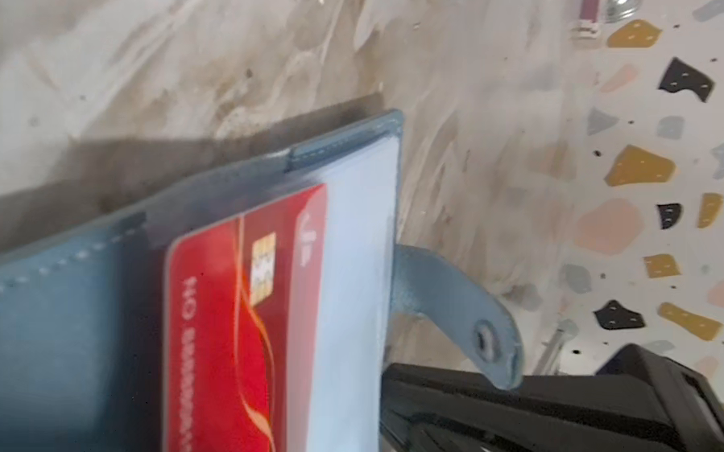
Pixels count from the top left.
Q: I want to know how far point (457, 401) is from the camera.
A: It's roughly 17.9 centimetres from the lens.
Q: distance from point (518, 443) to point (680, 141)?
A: About 55.3 centimetres apart.
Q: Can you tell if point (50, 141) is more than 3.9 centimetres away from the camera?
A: yep
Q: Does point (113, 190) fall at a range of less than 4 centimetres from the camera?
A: nope
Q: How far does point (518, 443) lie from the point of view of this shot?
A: Somewhere near 17.4 centimetres.
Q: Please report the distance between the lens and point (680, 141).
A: Point (680, 141) sits about 64.8 centimetres away.
